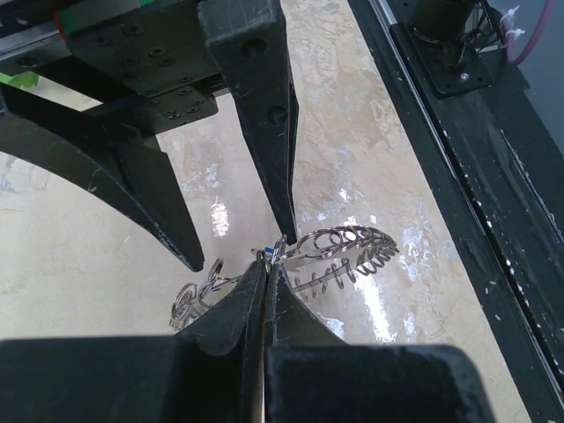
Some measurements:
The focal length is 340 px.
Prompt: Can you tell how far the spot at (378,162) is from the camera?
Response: 380mm

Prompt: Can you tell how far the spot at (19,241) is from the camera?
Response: 350mm

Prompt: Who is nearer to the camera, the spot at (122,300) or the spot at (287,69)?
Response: The spot at (287,69)

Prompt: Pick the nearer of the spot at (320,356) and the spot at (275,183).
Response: The spot at (320,356)

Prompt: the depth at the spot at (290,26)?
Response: 456mm

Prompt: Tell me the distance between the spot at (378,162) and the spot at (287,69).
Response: 287mm

